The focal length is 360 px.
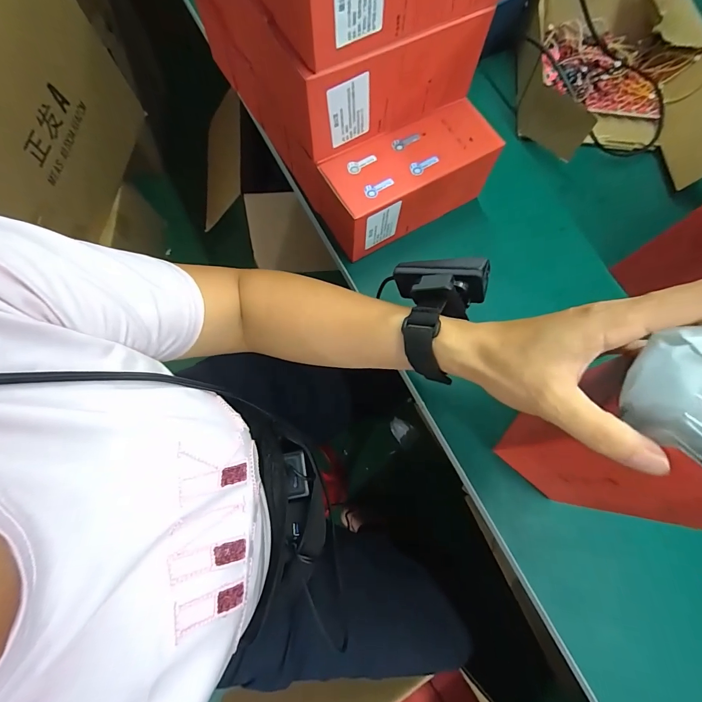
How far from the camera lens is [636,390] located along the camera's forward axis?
0.19m

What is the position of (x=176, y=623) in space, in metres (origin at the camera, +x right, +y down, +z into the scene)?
(-0.094, 0.147, 0.196)

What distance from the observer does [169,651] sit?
0.19 meters

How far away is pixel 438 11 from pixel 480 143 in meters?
0.12

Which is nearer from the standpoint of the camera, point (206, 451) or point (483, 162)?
point (206, 451)

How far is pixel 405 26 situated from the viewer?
288 mm

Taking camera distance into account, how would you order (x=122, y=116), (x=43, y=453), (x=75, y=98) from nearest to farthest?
(x=43, y=453), (x=75, y=98), (x=122, y=116)

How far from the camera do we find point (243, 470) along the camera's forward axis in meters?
0.26

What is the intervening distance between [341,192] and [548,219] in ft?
0.90

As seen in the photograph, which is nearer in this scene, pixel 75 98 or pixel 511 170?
pixel 511 170

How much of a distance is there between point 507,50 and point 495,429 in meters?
0.53

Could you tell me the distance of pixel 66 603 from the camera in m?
0.17

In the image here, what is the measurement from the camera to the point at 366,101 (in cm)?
33.1

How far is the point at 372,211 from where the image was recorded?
0.35 metres

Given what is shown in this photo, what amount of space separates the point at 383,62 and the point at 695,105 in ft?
1.35

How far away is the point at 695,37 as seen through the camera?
42.9 cm

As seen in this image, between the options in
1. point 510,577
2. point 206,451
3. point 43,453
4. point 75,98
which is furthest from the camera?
point 75,98

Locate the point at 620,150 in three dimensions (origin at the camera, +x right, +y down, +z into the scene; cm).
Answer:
(35.4, -26.3, 47.5)

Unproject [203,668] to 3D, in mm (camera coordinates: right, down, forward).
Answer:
(-83, 178, 203)

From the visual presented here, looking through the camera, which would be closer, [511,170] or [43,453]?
[43,453]

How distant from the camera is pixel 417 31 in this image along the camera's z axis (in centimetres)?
29.7

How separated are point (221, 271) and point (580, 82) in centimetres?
52.5

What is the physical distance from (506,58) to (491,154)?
0.27m
